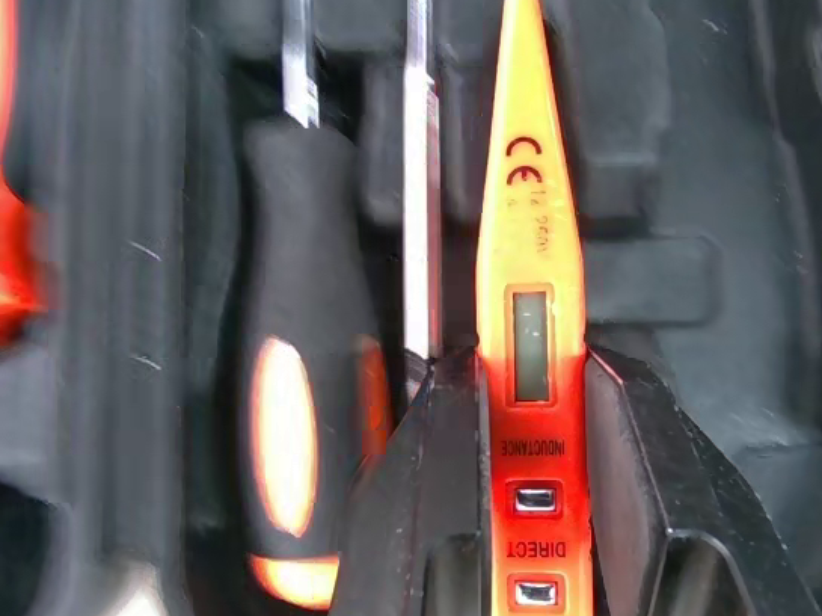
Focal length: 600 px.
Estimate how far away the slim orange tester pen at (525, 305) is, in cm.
9.2
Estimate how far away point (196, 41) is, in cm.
10.1
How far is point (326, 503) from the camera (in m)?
0.09
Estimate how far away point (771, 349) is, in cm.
12.1
